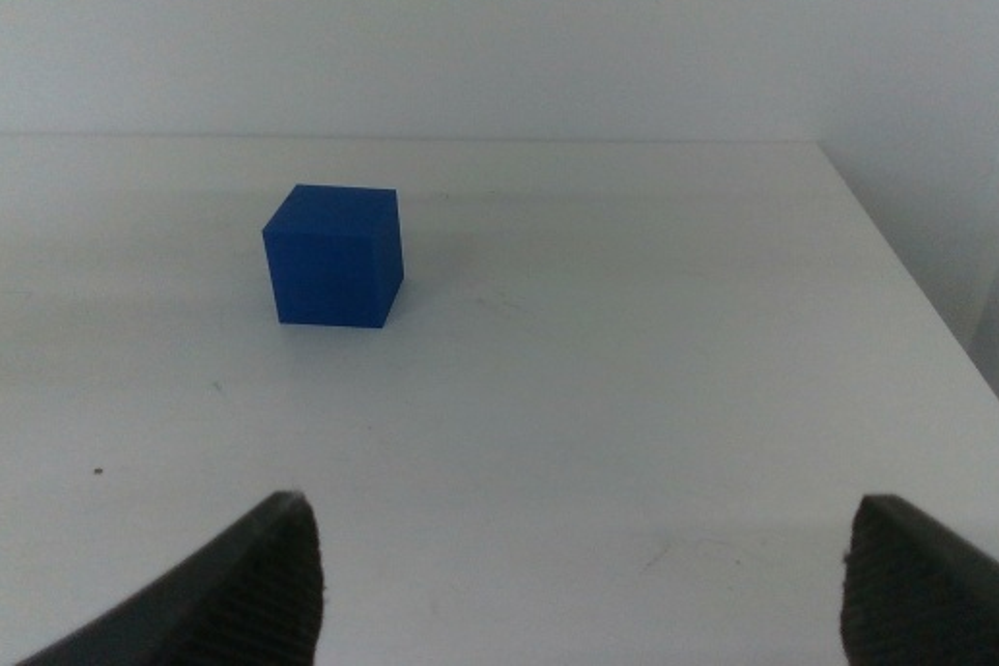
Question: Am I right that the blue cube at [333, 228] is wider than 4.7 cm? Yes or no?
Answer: yes

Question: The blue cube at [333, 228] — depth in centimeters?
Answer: 40.4

